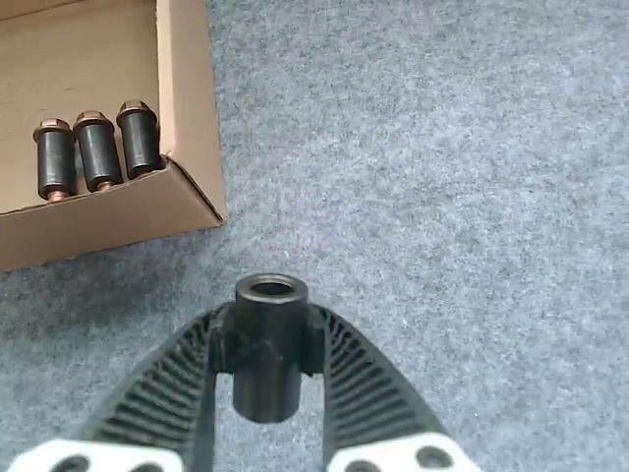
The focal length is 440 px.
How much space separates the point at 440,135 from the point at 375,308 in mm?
100

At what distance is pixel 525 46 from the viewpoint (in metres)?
0.250

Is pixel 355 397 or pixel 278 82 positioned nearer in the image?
pixel 355 397

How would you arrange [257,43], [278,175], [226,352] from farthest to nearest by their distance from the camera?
[257,43]
[278,175]
[226,352]

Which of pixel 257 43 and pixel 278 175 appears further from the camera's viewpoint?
pixel 257 43

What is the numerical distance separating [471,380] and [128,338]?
161mm

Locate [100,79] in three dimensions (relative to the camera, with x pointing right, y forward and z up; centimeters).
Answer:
(-14.0, 28.2, 9.9)

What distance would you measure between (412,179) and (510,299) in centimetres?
7.5

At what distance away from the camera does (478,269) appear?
0.208 meters

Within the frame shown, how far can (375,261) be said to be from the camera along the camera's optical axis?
21.6 cm

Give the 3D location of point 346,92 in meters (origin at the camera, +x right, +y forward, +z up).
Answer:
(0.014, 0.256, 0.083)

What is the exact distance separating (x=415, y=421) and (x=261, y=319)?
0.043 metres

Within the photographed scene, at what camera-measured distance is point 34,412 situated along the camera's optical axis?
209mm

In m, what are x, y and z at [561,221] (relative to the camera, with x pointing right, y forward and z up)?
(0.113, 0.210, 0.007)

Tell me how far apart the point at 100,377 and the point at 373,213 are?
153 mm

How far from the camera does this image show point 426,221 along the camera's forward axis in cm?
22.0

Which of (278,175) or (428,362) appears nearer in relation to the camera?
(428,362)

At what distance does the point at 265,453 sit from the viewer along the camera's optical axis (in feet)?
0.620

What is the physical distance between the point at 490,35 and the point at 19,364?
30.7 centimetres

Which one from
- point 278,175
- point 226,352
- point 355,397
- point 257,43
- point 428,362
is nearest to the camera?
point 355,397

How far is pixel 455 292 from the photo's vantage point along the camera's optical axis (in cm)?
20.5

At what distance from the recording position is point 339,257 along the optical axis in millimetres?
219

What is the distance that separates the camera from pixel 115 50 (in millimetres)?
290
